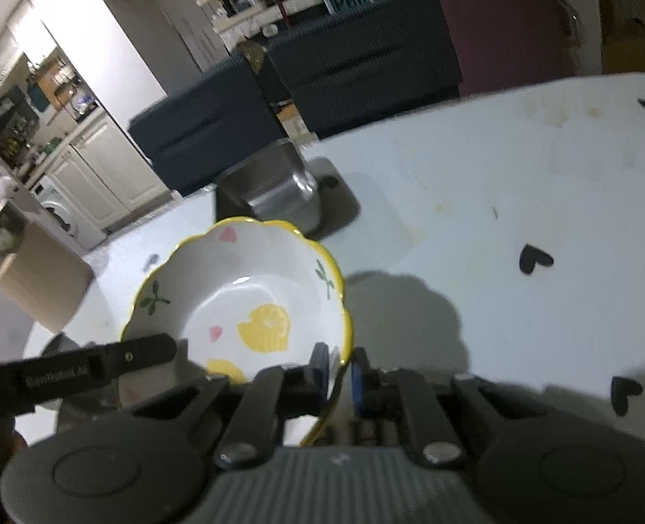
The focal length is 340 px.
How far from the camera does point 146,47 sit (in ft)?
5.01

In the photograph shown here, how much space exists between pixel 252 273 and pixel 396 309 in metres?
0.10

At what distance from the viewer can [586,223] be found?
209 millimetres

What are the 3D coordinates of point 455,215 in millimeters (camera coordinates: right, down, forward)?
(110, -39, 268)

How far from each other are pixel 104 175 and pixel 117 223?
1.577ft

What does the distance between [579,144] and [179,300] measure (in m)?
0.38

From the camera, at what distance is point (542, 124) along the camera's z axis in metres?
0.29

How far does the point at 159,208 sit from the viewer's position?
2.34 metres

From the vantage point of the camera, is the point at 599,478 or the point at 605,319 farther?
the point at 605,319

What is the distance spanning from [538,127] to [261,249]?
1.030ft

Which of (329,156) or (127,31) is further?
(127,31)

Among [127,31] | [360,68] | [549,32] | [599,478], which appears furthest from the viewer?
[127,31]

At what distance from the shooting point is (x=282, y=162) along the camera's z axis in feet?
1.26

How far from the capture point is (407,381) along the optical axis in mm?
89

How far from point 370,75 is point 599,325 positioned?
683 mm

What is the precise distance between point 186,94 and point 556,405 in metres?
0.86

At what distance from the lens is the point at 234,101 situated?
717mm

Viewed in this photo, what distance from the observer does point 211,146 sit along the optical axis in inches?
31.95

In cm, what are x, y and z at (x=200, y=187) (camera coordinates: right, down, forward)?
(-34.5, -21.1, 90.9)

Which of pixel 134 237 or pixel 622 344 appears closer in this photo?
pixel 622 344

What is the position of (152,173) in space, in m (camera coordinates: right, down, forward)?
(-1.185, -0.617, 2.123)

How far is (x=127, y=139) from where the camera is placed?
1.91 m

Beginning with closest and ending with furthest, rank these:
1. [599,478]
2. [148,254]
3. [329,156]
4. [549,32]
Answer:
[599,478], [329,156], [148,254], [549,32]
